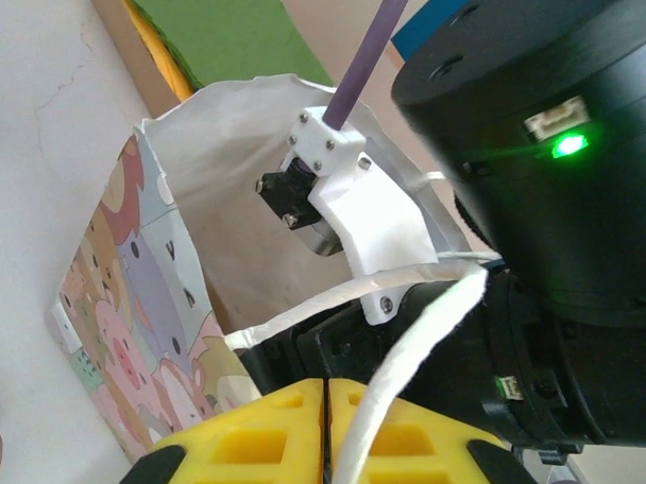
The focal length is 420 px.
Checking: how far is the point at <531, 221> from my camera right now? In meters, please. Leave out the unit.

0.076

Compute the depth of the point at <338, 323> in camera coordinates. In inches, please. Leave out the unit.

5.3

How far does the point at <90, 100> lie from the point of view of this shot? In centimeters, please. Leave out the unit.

40.8

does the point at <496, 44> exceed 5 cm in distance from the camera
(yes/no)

yes

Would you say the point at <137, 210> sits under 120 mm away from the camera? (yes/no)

no

